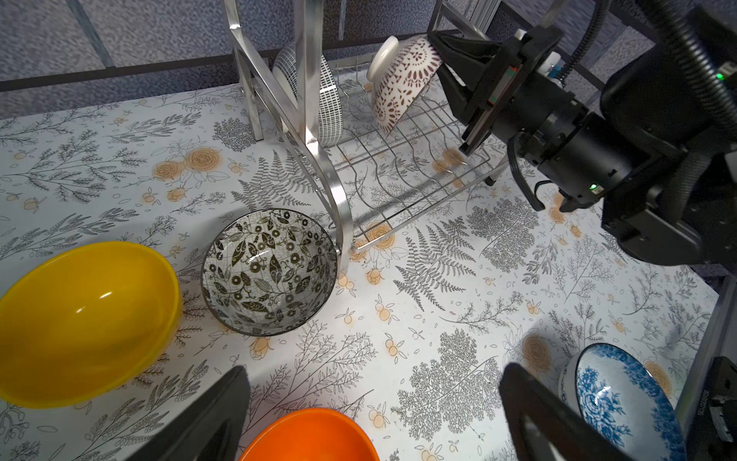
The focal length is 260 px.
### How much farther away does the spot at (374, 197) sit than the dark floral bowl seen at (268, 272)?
9.9 cm

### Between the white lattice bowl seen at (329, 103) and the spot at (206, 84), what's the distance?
28.7 cm

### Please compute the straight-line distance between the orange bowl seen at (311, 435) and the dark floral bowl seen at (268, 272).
14.9 cm

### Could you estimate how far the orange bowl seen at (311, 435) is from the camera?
20.9 cm

